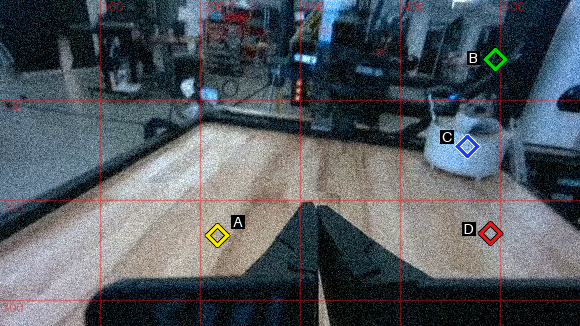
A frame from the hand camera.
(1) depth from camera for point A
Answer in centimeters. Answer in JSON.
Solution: {"answer_cm": 32.1}
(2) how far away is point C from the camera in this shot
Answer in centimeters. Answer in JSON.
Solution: {"answer_cm": 48.1}
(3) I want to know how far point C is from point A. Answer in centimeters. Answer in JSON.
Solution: {"answer_cm": 41.7}
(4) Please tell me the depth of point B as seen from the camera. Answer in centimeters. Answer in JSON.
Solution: {"answer_cm": 62.9}
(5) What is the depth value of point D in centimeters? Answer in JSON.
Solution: {"answer_cm": 37.1}
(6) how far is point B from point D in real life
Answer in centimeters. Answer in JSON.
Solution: {"answer_cm": 44.9}
